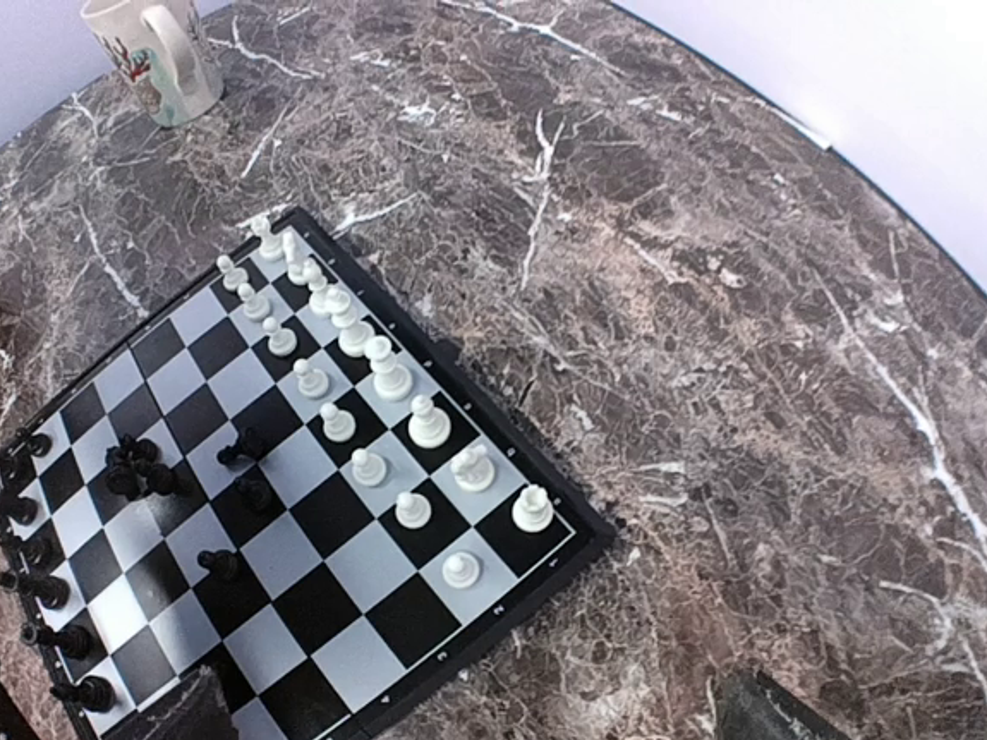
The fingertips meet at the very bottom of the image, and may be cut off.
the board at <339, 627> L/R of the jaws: left
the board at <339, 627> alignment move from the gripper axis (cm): 6.1 left; 10.6 down
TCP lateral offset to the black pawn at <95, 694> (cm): 18.9 left
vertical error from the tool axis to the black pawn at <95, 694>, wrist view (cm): 13.7 down
